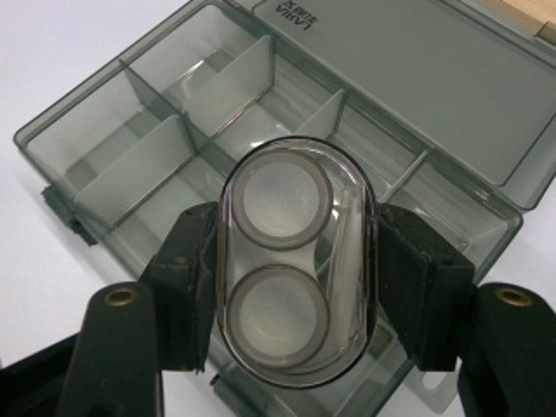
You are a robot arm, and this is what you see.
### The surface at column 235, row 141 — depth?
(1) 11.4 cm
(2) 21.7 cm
2

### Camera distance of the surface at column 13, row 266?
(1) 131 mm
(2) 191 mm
2

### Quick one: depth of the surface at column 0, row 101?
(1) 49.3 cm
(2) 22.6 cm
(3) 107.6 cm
2

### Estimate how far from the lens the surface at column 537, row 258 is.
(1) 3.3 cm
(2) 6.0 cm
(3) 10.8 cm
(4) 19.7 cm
4

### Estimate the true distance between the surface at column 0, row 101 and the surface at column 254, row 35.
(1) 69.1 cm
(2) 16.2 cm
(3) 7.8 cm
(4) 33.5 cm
2

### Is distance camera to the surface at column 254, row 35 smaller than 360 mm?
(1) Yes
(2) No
1

